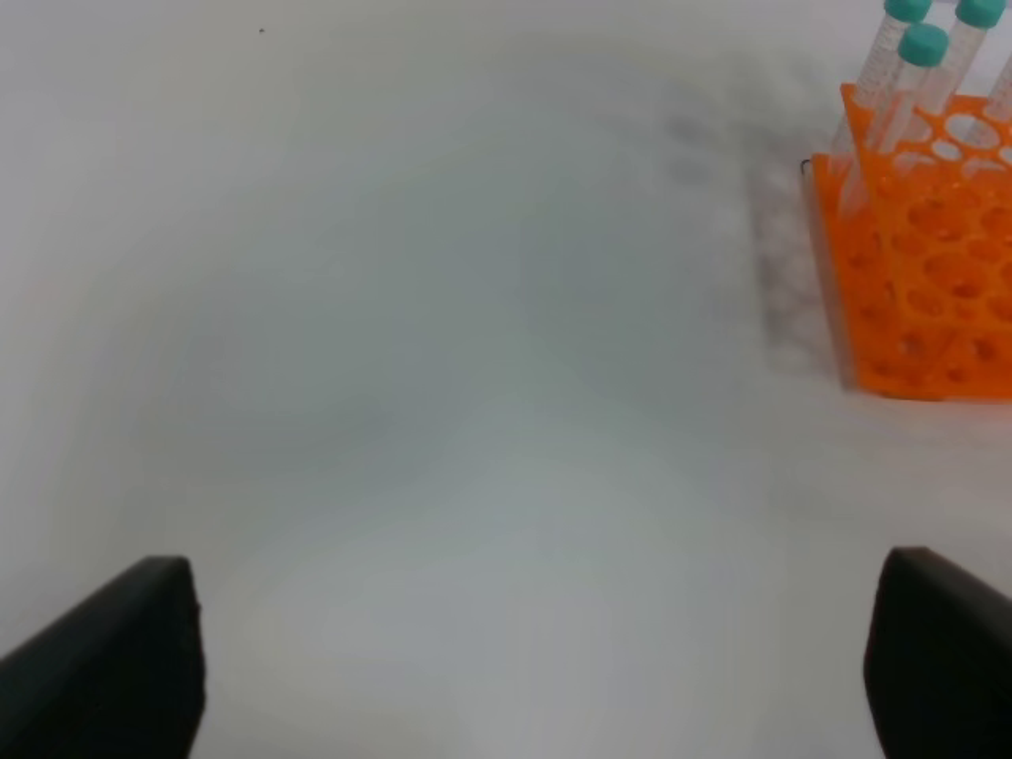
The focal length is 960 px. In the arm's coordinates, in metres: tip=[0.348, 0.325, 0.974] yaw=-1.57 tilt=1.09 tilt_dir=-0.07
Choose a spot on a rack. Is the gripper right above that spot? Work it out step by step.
Rack: pixel (935, 271)
Going straight down, the gripper lands: below the picture
Error right in the picture ~ 0.214 m
Error up in the picture ~ 0.259 m
Picture right, in the arm's axes = (cos(yaw), sin(yaw)) = (cos(-1.57), sin(-1.57)) = (0.001, -1.000)
Picture up, in the arm's axes = (-sin(yaw), cos(yaw)) = (1.000, 0.001)
Move = error right * picture right + error up * picture up = 0.214 * (0.001, -1.000) + 0.259 * (1.000, 0.001) = (0.259, -0.214) m
Target = tip + move = (0.348, 0.325) + (0.259, -0.214) = (0.607, 0.111) m
Distance to move = sqrt(0.259**2 + (-0.214)**2) = 0.336 m
Lined up (within 0.02 m)? 0.336 >= 0.02, so no
